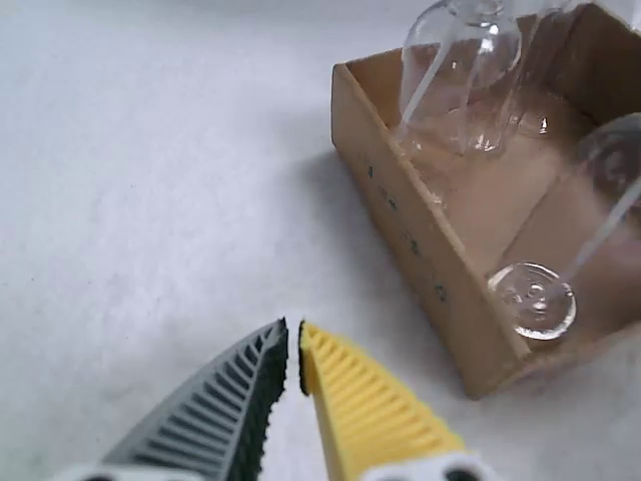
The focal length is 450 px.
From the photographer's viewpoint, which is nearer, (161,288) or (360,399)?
(360,399)

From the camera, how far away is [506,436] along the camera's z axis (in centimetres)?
21.3

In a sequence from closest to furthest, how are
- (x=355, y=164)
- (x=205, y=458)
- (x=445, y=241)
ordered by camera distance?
(x=205, y=458) → (x=445, y=241) → (x=355, y=164)

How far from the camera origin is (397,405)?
0.099 metres

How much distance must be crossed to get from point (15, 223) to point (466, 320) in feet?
0.891

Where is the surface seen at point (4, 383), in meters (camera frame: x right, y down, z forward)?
(-0.159, 0.071, 0.225)

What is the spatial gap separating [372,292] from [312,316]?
37mm

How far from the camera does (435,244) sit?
21.9cm

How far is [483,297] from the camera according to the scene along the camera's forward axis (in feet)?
0.627

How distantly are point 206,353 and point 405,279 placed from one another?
0.117 meters

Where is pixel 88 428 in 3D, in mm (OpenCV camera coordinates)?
(-112, 89, 217)

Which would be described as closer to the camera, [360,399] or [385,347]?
[360,399]

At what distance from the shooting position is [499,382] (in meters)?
0.197

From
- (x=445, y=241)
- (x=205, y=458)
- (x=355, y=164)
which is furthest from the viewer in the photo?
(x=355, y=164)

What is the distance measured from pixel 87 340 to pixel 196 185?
0.376 feet

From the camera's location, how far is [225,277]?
26.3 centimetres

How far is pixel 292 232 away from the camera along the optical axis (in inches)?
10.93

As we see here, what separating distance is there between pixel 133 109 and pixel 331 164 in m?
0.160

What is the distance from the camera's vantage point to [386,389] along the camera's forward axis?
0.345ft

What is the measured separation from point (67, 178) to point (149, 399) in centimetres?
17.1

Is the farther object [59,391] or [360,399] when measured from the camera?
[59,391]

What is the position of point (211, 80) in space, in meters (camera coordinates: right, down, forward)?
(-0.088, -0.127, 0.358)

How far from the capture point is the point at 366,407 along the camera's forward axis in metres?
0.099
